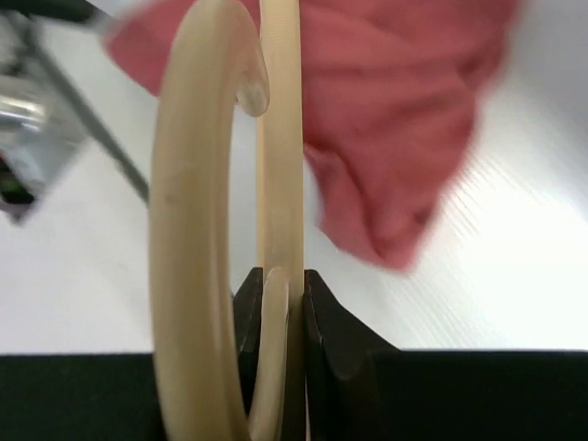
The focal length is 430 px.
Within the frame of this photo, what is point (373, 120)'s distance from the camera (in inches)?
11.38

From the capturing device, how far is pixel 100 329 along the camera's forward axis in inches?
15.81

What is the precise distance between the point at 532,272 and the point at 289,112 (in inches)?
9.65

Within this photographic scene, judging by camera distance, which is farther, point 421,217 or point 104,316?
point 104,316

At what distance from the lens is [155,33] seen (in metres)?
0.303

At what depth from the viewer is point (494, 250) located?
0.304 m

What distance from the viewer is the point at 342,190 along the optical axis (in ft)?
0.953

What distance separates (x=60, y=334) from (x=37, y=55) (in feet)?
0.893

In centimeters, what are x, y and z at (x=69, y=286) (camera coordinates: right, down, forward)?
(-21.7, 6.4, 40.9)

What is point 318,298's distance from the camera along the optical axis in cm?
11.1

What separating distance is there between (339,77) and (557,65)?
14.8 cm

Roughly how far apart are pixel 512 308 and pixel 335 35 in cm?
22.5

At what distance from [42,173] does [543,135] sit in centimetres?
42.9

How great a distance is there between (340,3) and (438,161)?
0.121 m

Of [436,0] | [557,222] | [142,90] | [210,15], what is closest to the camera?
[210,15]

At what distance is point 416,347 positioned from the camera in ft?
1.063

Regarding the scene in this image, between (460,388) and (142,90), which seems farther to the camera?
(142,90)

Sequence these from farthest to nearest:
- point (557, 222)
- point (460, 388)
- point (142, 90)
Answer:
1. point (142, 90)
2. point (557, 222)
3. point (460, 388)

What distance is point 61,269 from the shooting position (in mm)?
410

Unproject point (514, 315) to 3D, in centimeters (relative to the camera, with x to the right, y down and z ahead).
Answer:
(15.7, 6.8, 30.3)

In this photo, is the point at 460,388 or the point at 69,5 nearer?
the point at 460,388

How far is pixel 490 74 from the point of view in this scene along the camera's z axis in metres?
0.271

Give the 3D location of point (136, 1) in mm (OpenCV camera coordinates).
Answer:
(-140, -195, 372)
